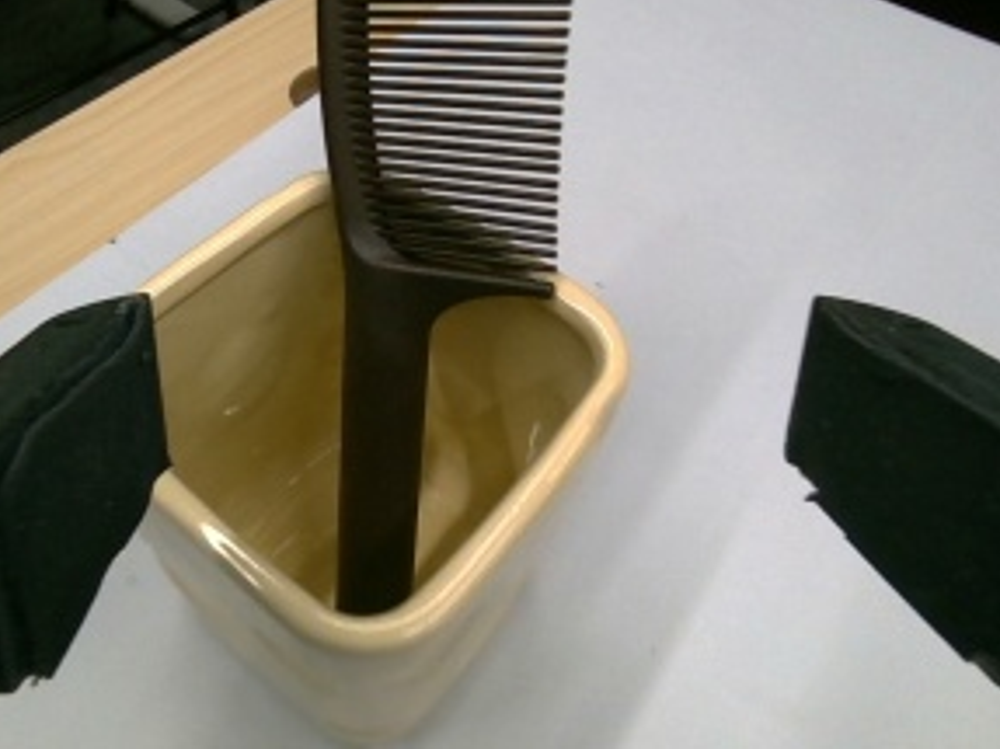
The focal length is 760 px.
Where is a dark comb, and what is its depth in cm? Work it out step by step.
Position in the image: (458, 172)
Opposite edges: (347, 257), (552, 267)
Apparent size = √((552 − 347)² + (267 − 257)²) = 205 px
True size ≈ 3.8 cm
Depth = focal length × true size / apparent size = 760 × 3.8 / 205 = 14.1 cm
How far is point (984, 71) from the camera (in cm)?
39.1
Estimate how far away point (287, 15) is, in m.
0.41
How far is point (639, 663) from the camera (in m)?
0.21
